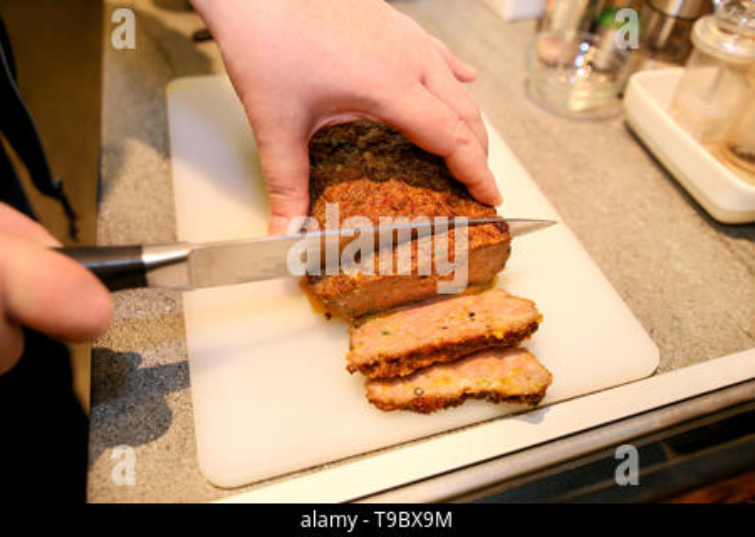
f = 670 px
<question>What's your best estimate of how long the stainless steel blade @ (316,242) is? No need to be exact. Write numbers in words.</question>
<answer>nineteen centimetres</answer>
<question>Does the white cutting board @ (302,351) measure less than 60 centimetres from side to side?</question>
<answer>yes</answer>
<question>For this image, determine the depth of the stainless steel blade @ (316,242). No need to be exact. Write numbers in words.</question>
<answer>thirty-five centimetres</answer>
